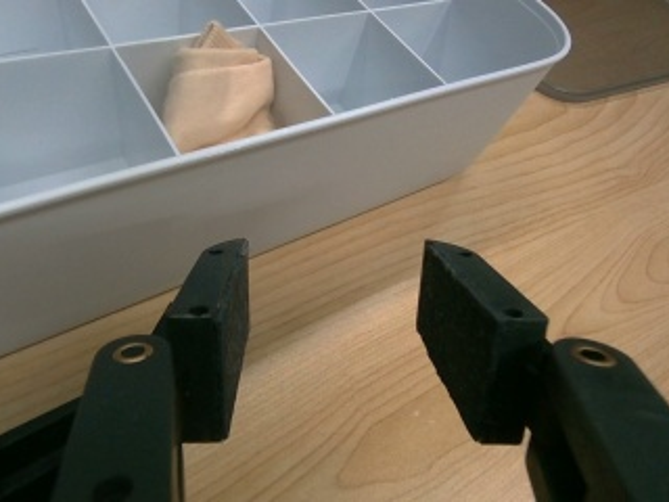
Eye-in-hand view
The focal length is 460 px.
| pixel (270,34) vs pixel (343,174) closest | pixel (343,174) |
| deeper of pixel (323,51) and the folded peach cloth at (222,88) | pixel (323,51) |
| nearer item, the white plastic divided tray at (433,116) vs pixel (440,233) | the white plastic divided tray at (433,116) |
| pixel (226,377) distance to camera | 7.6 cm |
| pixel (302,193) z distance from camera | 16.2 cm |
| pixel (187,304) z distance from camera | 7.4 cm |
